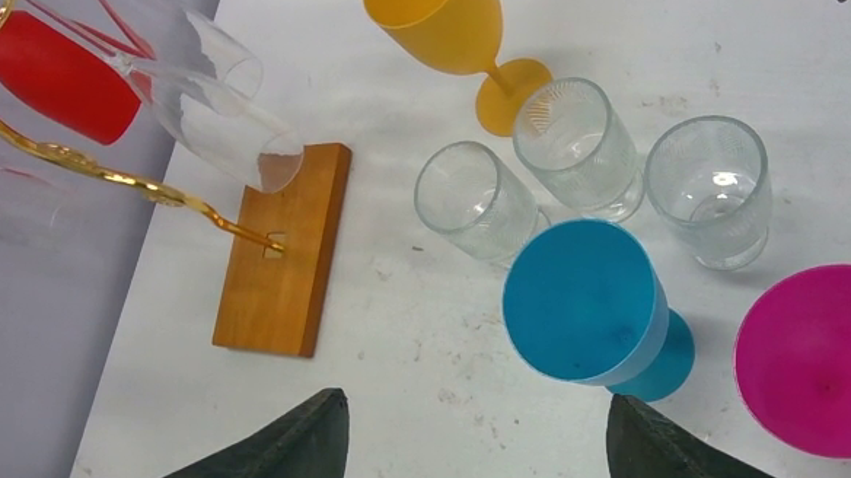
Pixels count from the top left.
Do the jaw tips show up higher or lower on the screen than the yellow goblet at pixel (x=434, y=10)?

lower

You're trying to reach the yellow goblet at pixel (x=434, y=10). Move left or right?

left

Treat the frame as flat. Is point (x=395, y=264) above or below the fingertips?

above

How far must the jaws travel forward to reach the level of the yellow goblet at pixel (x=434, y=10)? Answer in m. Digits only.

0.33

